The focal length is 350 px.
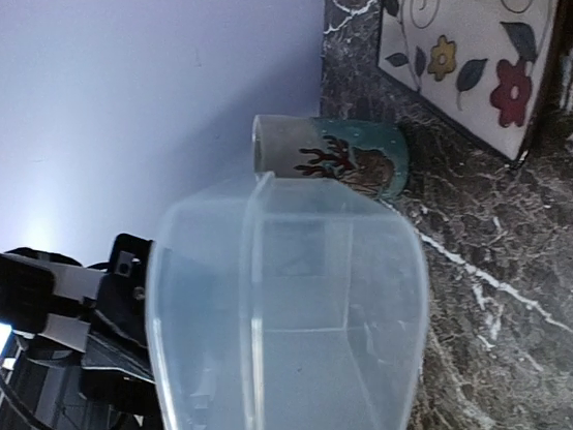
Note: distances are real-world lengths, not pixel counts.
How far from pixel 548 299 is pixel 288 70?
555 millimetres

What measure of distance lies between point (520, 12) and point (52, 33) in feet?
2.26

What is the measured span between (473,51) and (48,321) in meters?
0.30

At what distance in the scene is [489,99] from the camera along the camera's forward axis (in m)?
0.18

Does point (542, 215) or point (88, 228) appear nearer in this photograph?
point (542, 215)

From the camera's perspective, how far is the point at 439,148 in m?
0.27

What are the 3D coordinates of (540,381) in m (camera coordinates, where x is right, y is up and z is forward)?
(0.152, -0.099, 0.158)

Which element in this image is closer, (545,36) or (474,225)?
(545,36)

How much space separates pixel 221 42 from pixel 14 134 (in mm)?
456

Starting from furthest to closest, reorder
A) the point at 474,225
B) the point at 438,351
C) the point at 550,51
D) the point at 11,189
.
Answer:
the point at 11,189
the point at 438,351
the point at 474,225
the point at 550,51

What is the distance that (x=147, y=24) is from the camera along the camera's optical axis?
0.53m

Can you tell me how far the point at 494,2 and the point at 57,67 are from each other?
26.49 inches

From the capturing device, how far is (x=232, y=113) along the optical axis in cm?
62.5

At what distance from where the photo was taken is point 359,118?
42.8 centimetres

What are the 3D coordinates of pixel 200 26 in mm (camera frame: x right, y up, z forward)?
(-149, 326, 542)

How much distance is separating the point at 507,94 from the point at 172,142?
22.98 inches

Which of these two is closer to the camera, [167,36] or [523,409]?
[523,409]

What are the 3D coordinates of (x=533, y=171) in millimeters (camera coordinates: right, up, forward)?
(141, 25, 168)

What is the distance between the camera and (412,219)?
0.32 meters

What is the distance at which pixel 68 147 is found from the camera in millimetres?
598

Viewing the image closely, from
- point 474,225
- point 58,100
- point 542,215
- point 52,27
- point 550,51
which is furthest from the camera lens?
point 58,100

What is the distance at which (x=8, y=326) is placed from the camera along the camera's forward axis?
0.434 ft

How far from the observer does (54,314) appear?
153 mm
